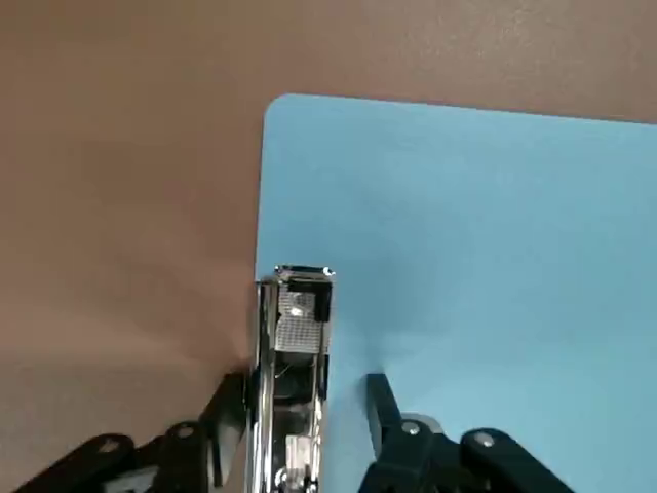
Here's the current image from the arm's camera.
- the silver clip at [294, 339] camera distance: 0.143 m.
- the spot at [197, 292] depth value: 0.145 m.
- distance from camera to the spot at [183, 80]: 0.137 m.
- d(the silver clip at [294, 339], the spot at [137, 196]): 0.076 m.
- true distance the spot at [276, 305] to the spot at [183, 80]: 0.085 m.
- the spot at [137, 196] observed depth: 0.141 m.
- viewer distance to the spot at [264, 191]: 0.143 m.
